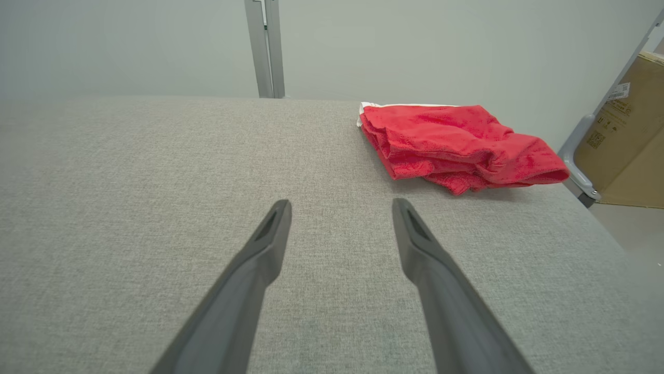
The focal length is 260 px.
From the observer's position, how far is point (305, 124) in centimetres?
32.4

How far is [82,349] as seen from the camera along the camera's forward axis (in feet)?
0.441

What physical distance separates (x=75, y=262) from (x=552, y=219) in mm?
387

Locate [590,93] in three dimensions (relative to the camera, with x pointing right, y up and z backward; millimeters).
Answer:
(731, 258, -687)

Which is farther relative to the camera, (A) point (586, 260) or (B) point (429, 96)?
(B) point (429, 96)

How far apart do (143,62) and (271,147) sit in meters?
0.551

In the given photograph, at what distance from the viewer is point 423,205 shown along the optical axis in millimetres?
232

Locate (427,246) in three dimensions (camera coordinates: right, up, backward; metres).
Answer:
(0.030, -0.019, -0.080)

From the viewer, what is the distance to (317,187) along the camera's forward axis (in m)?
0.237

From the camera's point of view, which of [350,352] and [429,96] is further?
[429,96]

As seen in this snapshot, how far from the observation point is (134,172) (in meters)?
0.232

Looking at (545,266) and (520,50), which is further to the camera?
(520,50)

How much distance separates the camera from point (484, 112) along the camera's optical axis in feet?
0.926

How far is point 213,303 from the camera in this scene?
6.4 cm

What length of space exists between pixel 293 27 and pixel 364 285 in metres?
0.596

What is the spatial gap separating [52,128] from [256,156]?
25.8 cm

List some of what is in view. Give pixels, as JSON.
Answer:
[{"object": "cardboard box", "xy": [628, 124]}]

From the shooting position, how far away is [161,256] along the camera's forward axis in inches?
6.88
